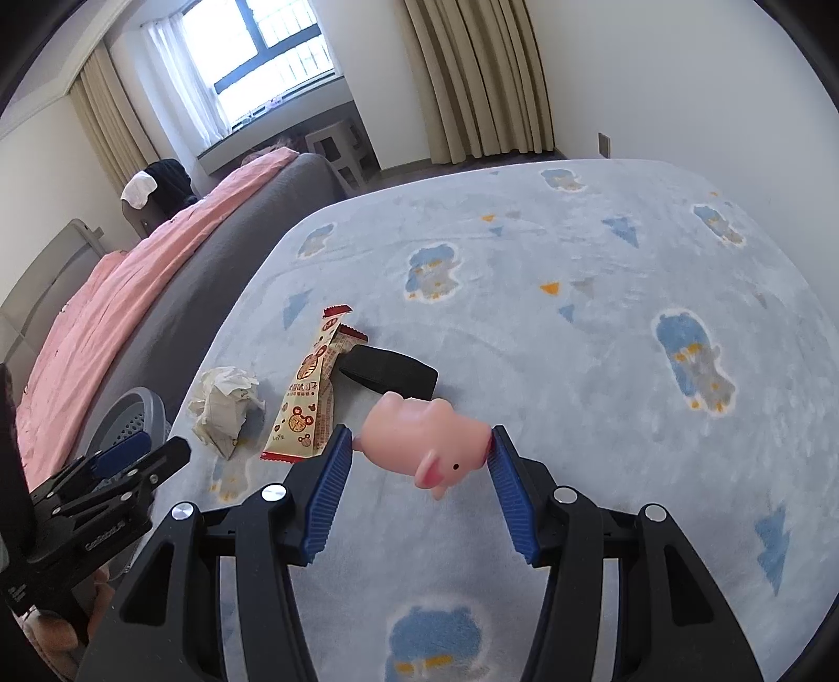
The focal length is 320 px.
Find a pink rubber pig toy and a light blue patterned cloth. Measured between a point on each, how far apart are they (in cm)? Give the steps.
Pink rubber pig toy: at (420, 439), depth ≈ 10.2 cm
Light blue patterned cloth: at (607, 311), depth ≈ 20.2 cm
Offset across the image ≈ 14.6 cm
Depth offset = 20.2 - 10.2 = 10.0 cm
Total distance = √(offset across the image² + depth offset²) = √(14.6² + 10.0²) = 17.7 cm
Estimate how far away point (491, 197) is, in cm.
35.4
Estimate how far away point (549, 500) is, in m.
0.072
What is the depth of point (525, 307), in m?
0.227
